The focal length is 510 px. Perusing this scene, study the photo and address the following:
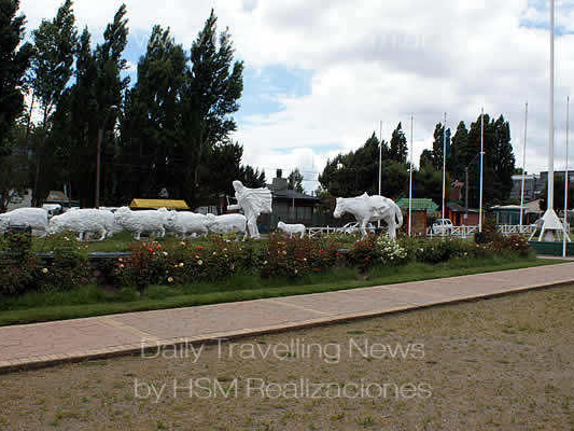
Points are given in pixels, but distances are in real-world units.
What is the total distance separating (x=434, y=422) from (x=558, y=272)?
13.2 m

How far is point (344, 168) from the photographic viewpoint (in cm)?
5040

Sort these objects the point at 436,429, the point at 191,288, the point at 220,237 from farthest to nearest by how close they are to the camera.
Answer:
the point at 220,237
the point at 191,288
the point at 436,429

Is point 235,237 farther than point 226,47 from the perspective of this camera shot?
No

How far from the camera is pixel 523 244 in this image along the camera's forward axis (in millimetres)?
18770

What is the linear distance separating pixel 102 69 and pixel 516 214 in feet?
151

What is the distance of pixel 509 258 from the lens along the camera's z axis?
17683 millimetres

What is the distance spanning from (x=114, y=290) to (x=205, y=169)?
36774 mm

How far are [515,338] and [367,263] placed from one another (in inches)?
242

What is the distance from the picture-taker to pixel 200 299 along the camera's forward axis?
9080mm

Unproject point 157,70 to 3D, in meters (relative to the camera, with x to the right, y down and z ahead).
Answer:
(-9.48, -10.62, 37.63)

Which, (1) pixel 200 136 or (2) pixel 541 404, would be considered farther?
(1) pixel 200 136

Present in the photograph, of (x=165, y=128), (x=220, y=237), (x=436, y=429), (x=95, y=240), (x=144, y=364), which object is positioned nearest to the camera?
(x=436, y=429)

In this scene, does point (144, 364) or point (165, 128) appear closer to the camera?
point (144, 364)

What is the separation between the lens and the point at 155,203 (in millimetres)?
36662

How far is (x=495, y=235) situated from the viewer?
18.5m

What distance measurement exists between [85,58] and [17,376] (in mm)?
34044

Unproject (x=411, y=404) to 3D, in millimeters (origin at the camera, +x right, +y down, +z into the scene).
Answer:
(1102, 1668, 4550)

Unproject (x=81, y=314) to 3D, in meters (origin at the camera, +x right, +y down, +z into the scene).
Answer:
(-3.09, 1.48, 7.71)

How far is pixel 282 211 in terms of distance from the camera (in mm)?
45748

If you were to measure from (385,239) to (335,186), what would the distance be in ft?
118

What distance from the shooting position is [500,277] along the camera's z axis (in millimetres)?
13742

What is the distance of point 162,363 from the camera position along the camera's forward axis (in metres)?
5.64
